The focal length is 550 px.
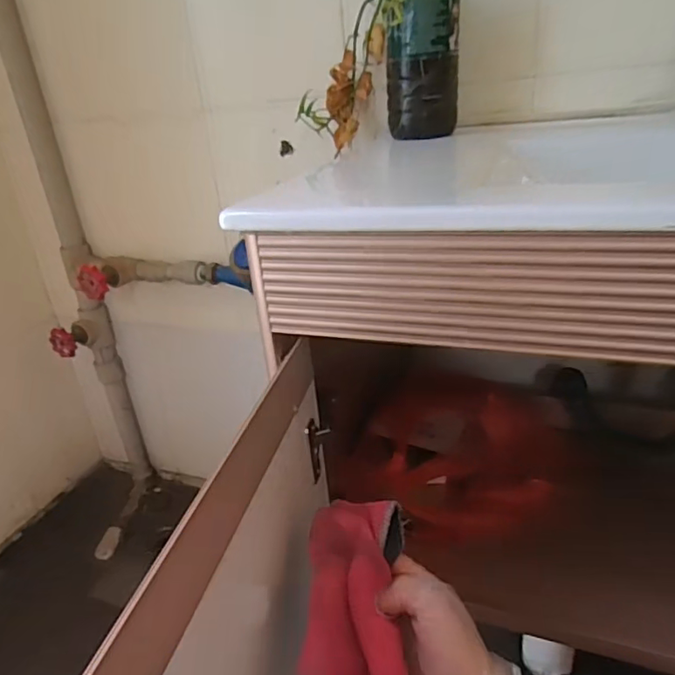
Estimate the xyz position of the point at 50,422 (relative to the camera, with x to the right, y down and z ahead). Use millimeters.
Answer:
(-694, 205, 1284)

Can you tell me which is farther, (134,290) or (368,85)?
(134,290)

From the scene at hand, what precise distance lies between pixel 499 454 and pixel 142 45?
946mm

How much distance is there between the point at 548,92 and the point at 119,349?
944mm

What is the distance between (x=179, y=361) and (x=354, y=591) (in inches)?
37.00

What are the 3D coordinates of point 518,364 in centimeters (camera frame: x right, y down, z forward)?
(28.4, 4.4, 87.5)

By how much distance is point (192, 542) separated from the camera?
0.894 ft

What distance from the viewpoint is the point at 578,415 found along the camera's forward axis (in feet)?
2.41

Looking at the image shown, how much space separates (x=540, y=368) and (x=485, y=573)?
0.36m

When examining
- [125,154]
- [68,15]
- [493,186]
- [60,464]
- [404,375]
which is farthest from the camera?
[60,464]

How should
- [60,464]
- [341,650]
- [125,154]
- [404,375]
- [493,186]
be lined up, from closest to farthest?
[341,650] → [493,186] → [404,375] → [125,154] → [60,464]

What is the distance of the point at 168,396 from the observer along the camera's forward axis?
1.24 m

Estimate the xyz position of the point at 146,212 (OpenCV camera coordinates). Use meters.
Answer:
(-0.390, -0.253, 1.105)

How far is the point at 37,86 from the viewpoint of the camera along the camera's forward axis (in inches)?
37.67

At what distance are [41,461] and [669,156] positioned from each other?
1.32 meters

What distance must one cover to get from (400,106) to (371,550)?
546 mm

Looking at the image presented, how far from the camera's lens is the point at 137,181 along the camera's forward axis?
42.85 inches

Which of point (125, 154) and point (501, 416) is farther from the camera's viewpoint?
point (125, 154)

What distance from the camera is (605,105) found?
685mm

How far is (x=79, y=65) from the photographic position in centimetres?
98.0

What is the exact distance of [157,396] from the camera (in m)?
1.24

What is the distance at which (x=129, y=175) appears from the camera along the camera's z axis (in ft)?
3.55

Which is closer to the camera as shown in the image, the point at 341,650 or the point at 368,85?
the point at 341,650
